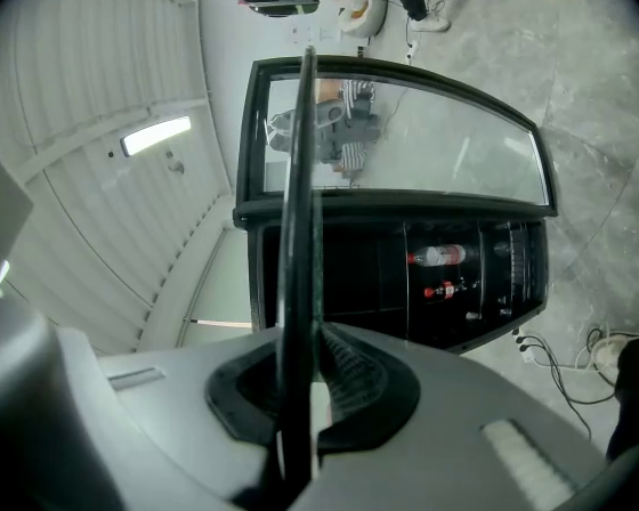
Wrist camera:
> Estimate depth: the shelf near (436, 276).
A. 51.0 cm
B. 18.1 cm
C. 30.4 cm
A.
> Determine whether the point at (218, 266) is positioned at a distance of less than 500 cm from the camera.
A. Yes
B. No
A.
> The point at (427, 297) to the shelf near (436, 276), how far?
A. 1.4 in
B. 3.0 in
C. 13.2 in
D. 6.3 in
B.
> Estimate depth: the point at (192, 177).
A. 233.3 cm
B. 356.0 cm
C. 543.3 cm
A.
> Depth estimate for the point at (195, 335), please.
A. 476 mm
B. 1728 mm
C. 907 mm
B.
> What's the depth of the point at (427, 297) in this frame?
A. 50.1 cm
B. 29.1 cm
A.
